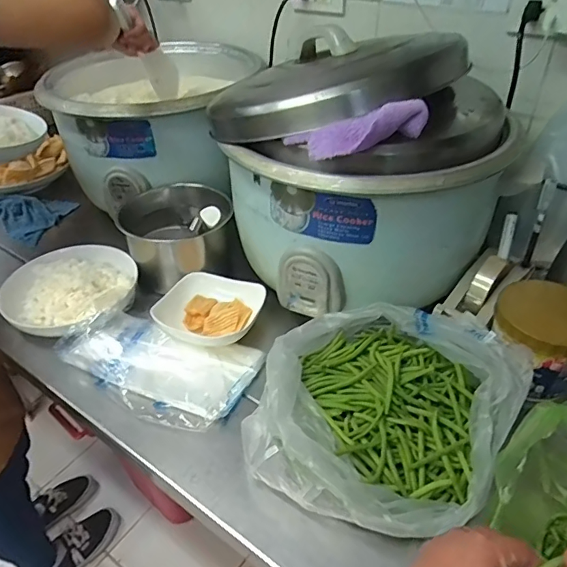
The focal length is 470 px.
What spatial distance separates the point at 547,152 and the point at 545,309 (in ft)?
0.91

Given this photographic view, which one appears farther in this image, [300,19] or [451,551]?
[300,19]

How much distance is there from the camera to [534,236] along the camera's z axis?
68.7 cm

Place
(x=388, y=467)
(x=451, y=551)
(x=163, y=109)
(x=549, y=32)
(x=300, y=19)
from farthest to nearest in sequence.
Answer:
(x=300, y=19) > (x=163, y=109) > (x=549, y=32) > (x=388, y=467) > (x=451, y=551)

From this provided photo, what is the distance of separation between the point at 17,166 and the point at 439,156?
0.92 meters

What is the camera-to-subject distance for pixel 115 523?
1270 mm

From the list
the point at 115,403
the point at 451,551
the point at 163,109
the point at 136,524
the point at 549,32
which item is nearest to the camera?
the point at 451,551

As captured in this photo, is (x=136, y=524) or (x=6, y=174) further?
(x=136, y=524)

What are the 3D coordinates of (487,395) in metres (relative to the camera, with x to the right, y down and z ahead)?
(0.218, 0.120, 0.500)

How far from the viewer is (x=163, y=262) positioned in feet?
2.56

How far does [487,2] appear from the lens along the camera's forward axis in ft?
2.57

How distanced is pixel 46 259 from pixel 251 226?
36.2 centimetres

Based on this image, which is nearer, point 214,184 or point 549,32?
point 549,32

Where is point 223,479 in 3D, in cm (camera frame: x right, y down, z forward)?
(-6.9, 22.6, 53.9)

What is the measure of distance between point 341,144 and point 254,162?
0.12 metres

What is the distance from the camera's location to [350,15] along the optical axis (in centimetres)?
92.2

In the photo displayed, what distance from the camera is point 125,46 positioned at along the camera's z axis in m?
0.84

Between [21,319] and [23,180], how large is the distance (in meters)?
0.47

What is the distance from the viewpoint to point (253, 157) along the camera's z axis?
0.61 meters

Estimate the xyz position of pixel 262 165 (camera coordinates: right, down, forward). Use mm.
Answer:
(-27, -151, 598)

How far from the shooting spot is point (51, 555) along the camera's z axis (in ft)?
3.55

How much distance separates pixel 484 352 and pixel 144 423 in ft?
1.37

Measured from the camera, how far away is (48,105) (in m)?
0.85
